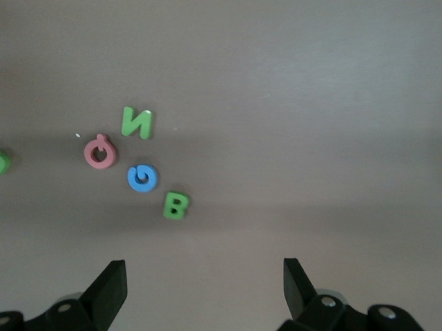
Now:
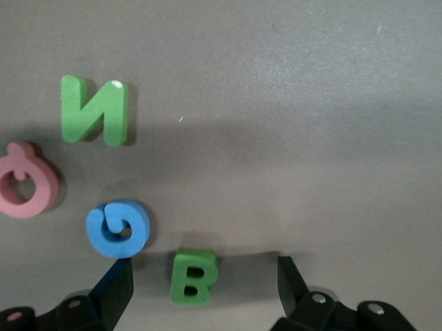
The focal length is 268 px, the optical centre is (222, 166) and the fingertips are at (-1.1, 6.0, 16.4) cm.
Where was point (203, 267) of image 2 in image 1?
[181, 199]
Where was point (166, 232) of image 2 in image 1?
[164, 181]
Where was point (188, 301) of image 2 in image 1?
[172, 215]
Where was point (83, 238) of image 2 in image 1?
[125, 180]
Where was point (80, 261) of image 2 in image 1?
[122, 192]
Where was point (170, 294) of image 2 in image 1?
[164, 211]
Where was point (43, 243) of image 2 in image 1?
[106, 182]
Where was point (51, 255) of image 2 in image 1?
[109, 187]
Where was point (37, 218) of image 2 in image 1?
[105, 169]
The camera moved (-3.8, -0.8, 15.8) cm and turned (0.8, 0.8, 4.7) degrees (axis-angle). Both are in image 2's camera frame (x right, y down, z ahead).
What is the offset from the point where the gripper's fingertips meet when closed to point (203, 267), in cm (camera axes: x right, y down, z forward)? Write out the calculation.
In image 1: (181, 199)
Lens distortion: small
With the camera's turn undone = (181, 199) rotated by (-0.8, -0.8, -4.7) degrees = (180, 206)
Disparity in y = 206 − 267 = -61 px
Pixels from centre = 206 − 166 = 40 px
Depth = (focal length × move down − pixels from centre × move ahead) ÷ disparity = (268 × (-0.8) − 40 × 15.8) ÷ (-61) = (-214.4 − 632) ÷ (-61) = -846.4 ÷ (-61) = 13.9 cm
Right of the camera = (x − centre x) × depth ÷ focal length = (203 − 222) × 13.9 ÷ 268 = -1.0 cm
Down from the camera = (y − centre y) × depth ÷ focal length = (267 − 166) × 13.9 ÷ 268 = 5.2 cm
From the fingertips = (right, down, depth) − fingertips = (-1.0, 5.2, 13.9) − (-1.1, 6.0, 16.4) = (0.1, -0.8, -2.5) cm
Is that point where the fingertips would close? maybe
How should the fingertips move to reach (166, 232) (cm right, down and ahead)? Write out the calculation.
In image 1: (164, 181)
Lens distortion: small
With the camera's turn undone = (164, 181) rotated by (-0.8, -0.8, -4.7) degrees = (162, 190)
Disparity in y = 190 − 232 = -42 px
Pixels from centre = 190 − 166 = 24 px
Depth = (focal length × move down − pixels from centre × move ahead) ÷ disparity = (268 × (-0.8) − 24 × 15.8) ÷ (-42) = (-214.4 − 379.2) ÷ (-42) = -593.6 ÷ (-42) = 14.1 cm
Right of the camera = (x − centre x) × depth ÷ focal length = (166 − 222) × 14.1 ÷ 268 = -2.9 cm
Down from the camera = (y − centre y) × depth ÷ focal length = (232 − 166) × 14.1 ÷ 268 = 3.5 cm
From the fingertips = (right, down, depth) − fingertips = (-2.9, 3.5, 14.1) − (-1.1, 6.0, 16.4) = (-1.8, -2.5, -2.3) cm
Is that point where the fingertips would close? no
